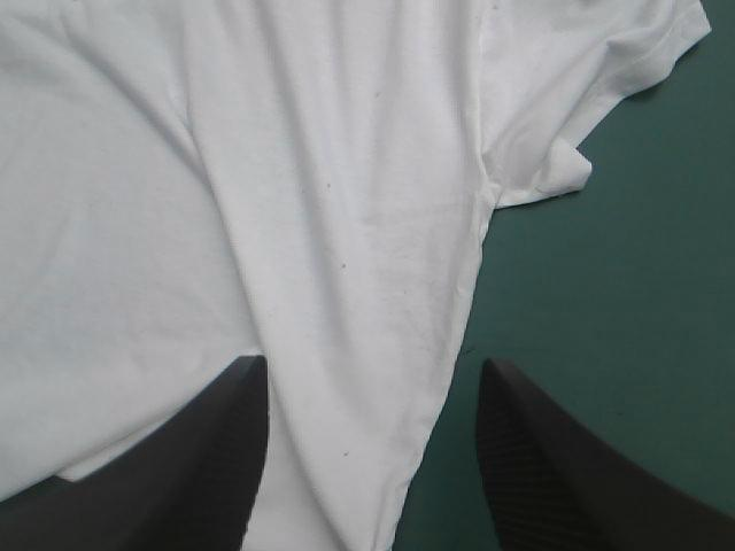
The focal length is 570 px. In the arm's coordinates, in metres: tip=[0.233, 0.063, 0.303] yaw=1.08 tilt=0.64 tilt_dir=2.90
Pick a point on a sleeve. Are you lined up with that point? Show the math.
Sleeve: pixel (603, 63)
Where the gripper would land if lowered vertically: (433, 398)
Error right in the picture ≈ 0.112 m
Error up in the picture ≈ 0.213 m
Picture right, in the arm's axes = (cos(yaw), sin(yaw)) = (cos(1.08), sin(1.08)) = (0.471, 0.882)
Picture up, in the arm's axes = (-sin(yaw), cos(yaw)) = (-0.882, 0.471)
Move = error right × picture right + error up × picture up = 0.112 × (0.471, 0.882) + 0.213 × (-0.882, 0.471) = (-0.135, 0.199) m
Goal = tip + move = (0.233, 0.063) + (-0.135, 0.199) = (0.098, 0.262) m
Length of the move = √((-0.135)² + 0.199²) = 0.240 m
Lined up (within 0.02 m)? 0.240 ≥ 0.02, so no
